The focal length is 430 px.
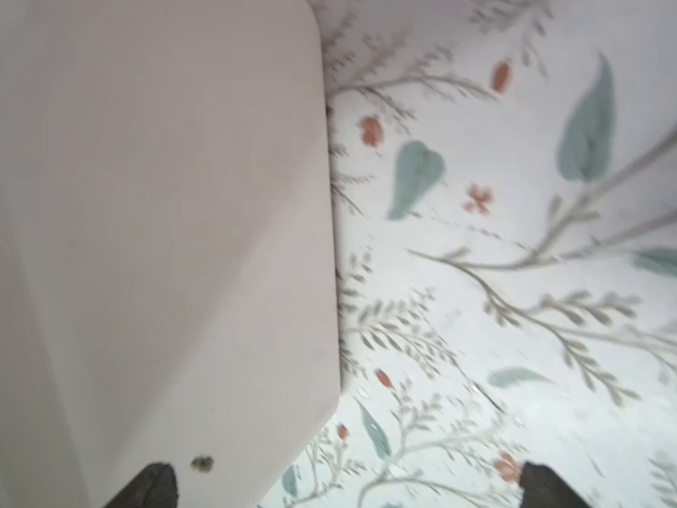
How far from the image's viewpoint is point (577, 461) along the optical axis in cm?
15.2

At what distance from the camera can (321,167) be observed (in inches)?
6.97

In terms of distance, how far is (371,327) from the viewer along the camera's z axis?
0.197 m

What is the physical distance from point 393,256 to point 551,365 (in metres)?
0.069

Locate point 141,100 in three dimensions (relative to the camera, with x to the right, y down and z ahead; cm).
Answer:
(-4.9, -3.6, 10.8)

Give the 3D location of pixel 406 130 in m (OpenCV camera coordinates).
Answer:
(0.025, -0.043, 0.158)

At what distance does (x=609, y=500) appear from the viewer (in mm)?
149

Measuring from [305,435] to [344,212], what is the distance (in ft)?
0.310

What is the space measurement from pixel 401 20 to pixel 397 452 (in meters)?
0.178

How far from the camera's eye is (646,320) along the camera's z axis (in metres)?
0.127

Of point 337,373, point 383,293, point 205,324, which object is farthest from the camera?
point 337,373

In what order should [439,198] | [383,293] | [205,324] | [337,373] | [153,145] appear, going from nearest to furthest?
[153,145]
[205,324]
[439,198]
[383,293]
[337,373]

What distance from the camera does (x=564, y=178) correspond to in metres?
0.130

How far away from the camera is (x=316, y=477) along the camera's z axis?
0.843 feet

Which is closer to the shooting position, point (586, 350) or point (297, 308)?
point (586, 350)

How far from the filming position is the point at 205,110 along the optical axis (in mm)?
125

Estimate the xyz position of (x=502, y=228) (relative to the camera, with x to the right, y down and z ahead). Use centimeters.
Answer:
(5.7, -0.8, 14.6)

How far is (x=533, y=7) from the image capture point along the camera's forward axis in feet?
0.402

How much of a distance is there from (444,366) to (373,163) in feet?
0.273

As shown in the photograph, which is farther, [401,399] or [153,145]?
[401,399]

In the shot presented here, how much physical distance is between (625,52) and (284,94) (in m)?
0.105

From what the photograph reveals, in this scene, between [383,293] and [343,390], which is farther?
[343,390]

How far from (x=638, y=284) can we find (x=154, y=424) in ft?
0.474
